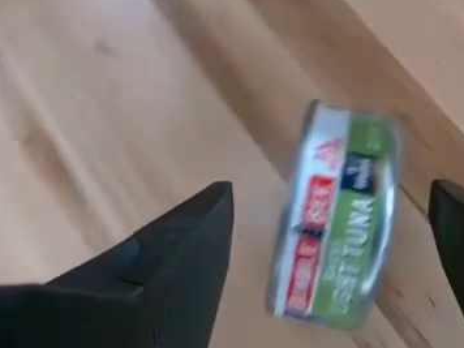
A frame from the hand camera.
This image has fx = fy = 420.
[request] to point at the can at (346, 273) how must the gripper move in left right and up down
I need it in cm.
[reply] 0.4 cm right / 2.8 cm down
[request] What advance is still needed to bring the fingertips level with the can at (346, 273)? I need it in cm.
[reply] ~0.6 cm
